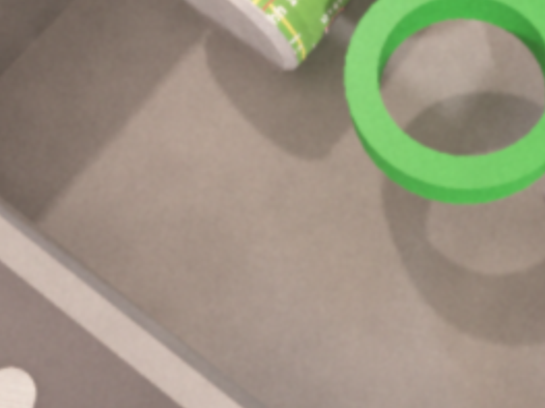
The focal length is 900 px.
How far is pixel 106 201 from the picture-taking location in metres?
0.455

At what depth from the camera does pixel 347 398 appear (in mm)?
417

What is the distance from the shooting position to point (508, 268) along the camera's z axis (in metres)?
0.422

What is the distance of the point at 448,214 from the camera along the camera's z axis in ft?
1.418
